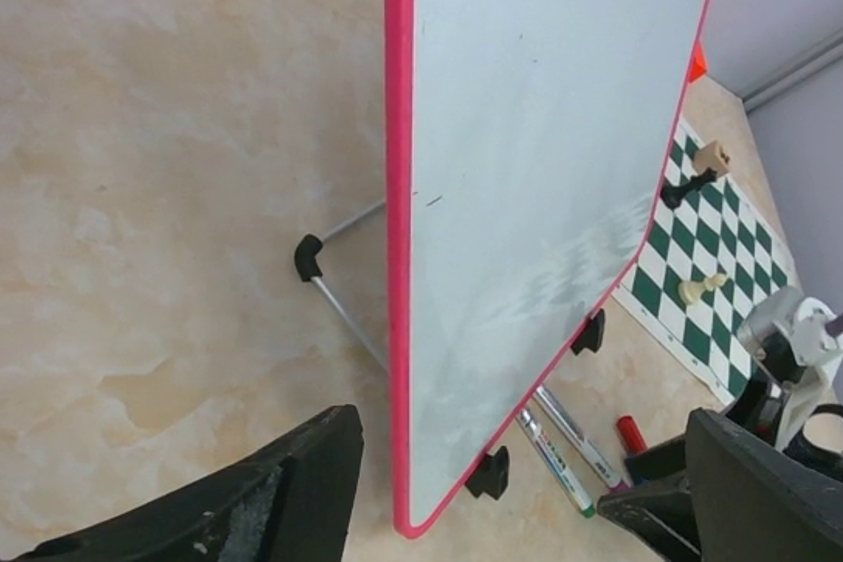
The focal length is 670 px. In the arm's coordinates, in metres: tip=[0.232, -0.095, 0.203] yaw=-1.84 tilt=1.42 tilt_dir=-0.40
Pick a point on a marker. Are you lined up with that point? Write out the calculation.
Marker: at (527, 420)
Where the gripper would land if lowered vertically: (205, 551)
Error right in the image ≈ 0.177 m
Error up in the image ≈ 0.105 m
Image right, in the arm's axes = (cos(yaw), sin(yaw)) = (cos(-1.84), sin(-1.84)) = (-0.266, -0.964)
Image up, in the arm's axes = (-sin(yaw), cos(yaw)) = (0.964, -0.266)
Move = error right × image right + error up × image up = 0.177 × (-0.266, -0.964) + 0.105 × (0.964, -0.266) = (0.054, -0.199) m
New position = tip + move = (0.232, -0.095) + (0.054, -0.199) = (0.286, -0.294) m
Distance to move = √(0.054² + (-0.199)²) = 0.206 m
Lined up (within 0.02 m)? 0.206 ≥ 0.02, so no
